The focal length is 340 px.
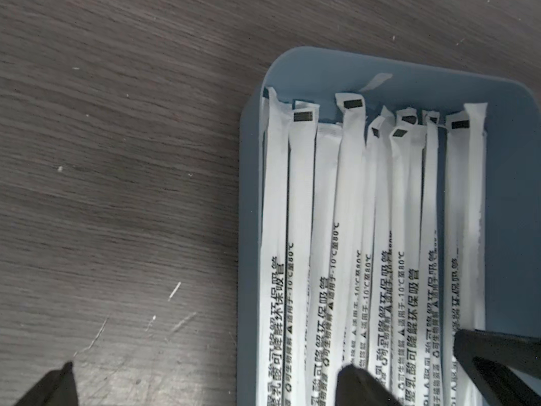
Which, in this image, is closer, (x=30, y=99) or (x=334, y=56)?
(x=30, y=99)

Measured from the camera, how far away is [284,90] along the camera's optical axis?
0.20 m

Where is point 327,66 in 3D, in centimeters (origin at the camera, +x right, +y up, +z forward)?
(2.6, 6.4, 18.2)

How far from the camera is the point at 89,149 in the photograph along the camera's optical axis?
0.506 feet

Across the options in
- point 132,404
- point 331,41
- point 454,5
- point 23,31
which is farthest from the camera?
point 454,5

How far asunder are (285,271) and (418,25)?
0.609 ft

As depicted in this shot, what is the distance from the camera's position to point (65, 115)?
149 mm

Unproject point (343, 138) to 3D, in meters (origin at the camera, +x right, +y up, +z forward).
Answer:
(0.040, 0.035, 0.214)

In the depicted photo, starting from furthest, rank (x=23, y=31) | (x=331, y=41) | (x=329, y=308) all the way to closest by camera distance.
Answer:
1. (x=331, y=41)
2. (x=329, y=308)
3. (x=23, y=31)

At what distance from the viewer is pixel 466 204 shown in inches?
10.22

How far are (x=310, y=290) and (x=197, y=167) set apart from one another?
9.3cm

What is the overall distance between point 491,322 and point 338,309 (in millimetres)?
118

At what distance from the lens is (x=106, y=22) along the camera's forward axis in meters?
0.16

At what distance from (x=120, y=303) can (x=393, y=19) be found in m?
0.24

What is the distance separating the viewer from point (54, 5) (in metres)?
0.15

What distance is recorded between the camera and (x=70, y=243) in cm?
14.9

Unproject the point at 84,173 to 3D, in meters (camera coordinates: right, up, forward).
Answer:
(-0.091, 0.014, 0.153)

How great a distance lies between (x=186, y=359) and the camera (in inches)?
6.95

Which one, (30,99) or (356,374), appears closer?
(356,374)

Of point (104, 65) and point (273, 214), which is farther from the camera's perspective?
point (273, 214)

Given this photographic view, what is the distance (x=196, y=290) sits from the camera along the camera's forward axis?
18.0 cm

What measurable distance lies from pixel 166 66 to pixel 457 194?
20.1cm
